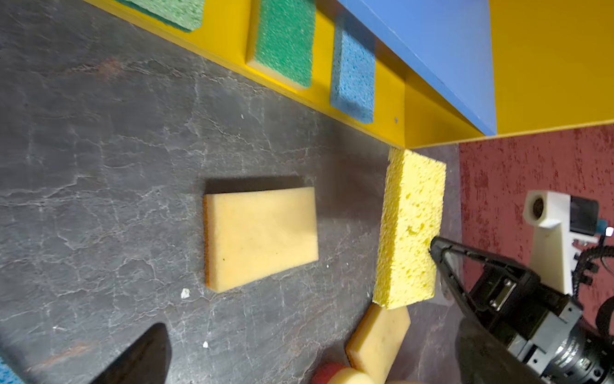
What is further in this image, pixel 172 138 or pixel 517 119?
pixel 517 119

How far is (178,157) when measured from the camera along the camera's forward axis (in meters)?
0.245

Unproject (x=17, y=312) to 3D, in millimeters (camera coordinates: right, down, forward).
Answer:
(-158, 60, 180)

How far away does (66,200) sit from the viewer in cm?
19.5

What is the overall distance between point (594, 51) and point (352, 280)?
383 mm

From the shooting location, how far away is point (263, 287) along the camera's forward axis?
0.302 metres

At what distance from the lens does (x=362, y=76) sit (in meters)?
0.393

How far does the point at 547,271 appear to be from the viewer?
0.278 m

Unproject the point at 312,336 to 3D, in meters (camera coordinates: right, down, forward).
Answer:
(0.006, 0.141, 0.346)

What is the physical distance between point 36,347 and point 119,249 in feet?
0.198

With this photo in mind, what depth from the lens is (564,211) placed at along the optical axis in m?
0.268

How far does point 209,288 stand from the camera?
26.3 centimetres

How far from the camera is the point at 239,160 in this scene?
0.284 metres

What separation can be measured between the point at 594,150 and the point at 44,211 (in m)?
0.851

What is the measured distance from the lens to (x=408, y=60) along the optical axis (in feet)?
0.784

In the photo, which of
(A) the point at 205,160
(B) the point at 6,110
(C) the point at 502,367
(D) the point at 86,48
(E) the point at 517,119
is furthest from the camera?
(E) the point at 517,119

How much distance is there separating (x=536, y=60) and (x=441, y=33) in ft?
0.660

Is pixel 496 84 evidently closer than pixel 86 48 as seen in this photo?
No

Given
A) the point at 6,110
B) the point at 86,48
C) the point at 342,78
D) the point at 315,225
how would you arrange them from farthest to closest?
the point at 342,78 → the point at 315,225 → the point at 86,48 → the point at 6,110

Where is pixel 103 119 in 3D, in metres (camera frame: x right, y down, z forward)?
(-0.137, -0.047, 0.208)

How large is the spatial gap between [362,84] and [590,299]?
1.998 feet

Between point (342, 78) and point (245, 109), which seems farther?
point (342, 78)

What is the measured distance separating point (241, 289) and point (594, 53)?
0.461 m
